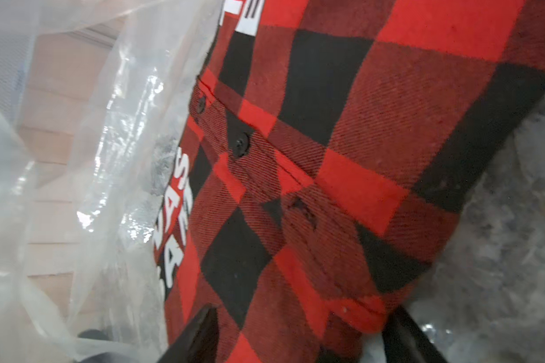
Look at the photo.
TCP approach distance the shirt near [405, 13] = 4.0 cm
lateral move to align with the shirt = 3.1 cm right
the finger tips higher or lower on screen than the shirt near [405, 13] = lower
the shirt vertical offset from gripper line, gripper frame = 8.3 cm up
